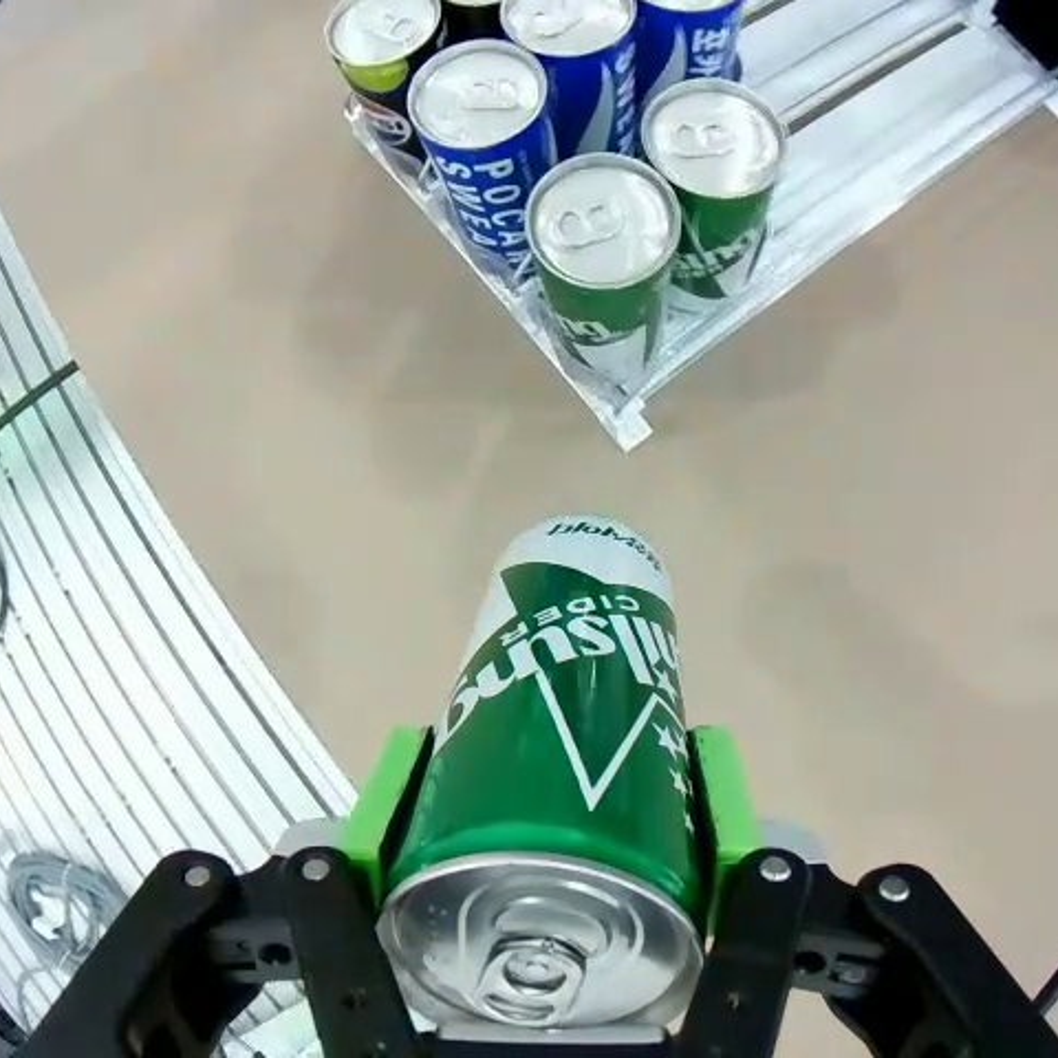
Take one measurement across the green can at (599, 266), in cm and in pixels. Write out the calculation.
Real size ≈ 4.7 cm
Opposite edges: (535, 254), (669, 280)
Apparent size = sqrt((669 - 535)^2 + (280 - 254)^2) = 136 px
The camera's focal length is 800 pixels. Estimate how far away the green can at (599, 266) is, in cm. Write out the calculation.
Depth = focal length * real size / apparent size = 800 * 4.7 / 136 = 27.6 cm
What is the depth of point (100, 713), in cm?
55.4
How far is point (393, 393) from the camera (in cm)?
40.4
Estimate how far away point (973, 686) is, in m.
0.363
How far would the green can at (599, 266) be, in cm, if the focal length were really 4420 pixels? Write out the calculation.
Depth = focal length * real size / apparent size = 4420 * 4.7 / 136 = 152.8 cm
